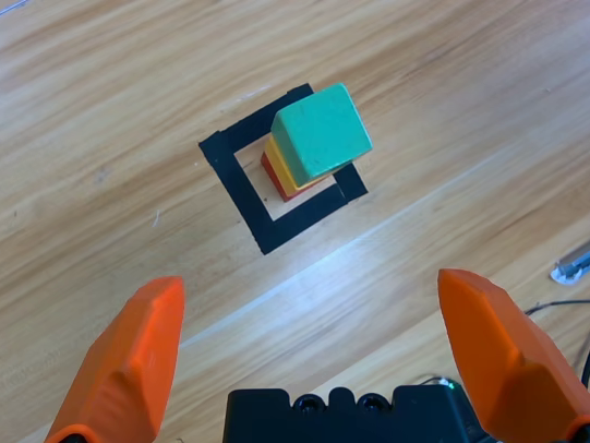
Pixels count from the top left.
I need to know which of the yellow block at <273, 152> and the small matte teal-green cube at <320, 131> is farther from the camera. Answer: Looks like the yellow block.
